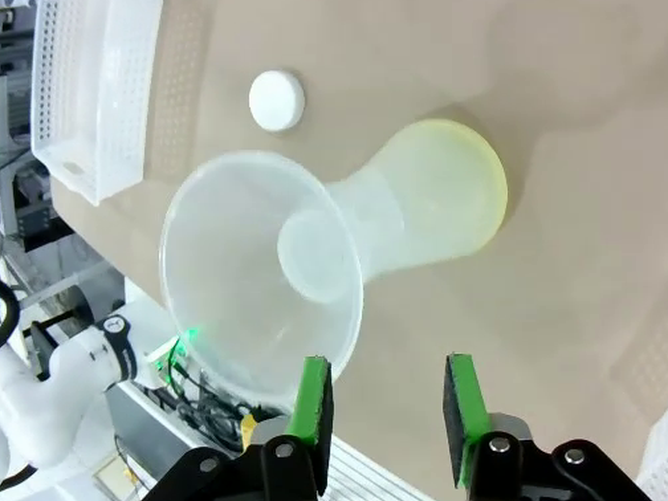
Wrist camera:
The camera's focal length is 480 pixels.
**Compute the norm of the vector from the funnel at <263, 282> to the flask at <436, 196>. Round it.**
Estimated: 11 centimeters.

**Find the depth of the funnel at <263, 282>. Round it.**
Depth: 23 centimeters.

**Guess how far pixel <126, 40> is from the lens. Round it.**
45 centimeters.

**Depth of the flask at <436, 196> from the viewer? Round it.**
Roughly 27 centimeters.

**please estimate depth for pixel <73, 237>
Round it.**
I'd estimate 257 centimeters.

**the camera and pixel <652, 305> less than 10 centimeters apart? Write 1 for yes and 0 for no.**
0

